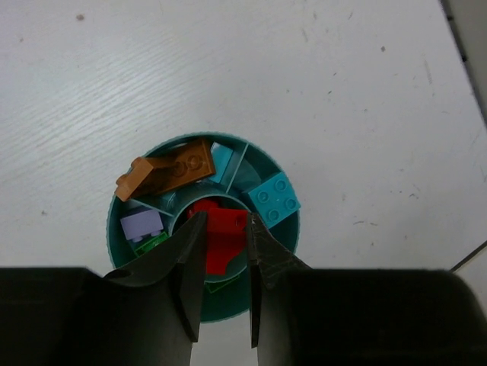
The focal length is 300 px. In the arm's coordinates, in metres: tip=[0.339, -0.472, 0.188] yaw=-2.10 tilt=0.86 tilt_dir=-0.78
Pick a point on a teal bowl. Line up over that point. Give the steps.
Teal bowl: pixel (251, 167)
Where the gripper would land: (227, 219)
Gap right in the image ≈ 0.049 m
Gap up in the image ≈ 0.027 m
Image right, in the arm's axes = (cos(yaw), sin(yaw)) = (cos(-2.10), sin(-2.10)) = (-0.505, -0.863)
Image up, in the arm's axes = (-sin(yaw), cos(yaw)) = (0.863, -0.505)
Move = gap right × image right + gap up × image up = 0.049 × (-0.505, -0.863) + 0.027 × (0.863, -0.505) = (-0.001, -0.056) m
Goal = tip + move = (0.339, -0.472) + (-0.001, -0.056) = (0.338, -0.528) m
Distance to move = √((-0.001)² + (-0.056)²) = 0.056 m
Already lined up (within 0.02 m)? 0.056 ≥ 0.02, so no
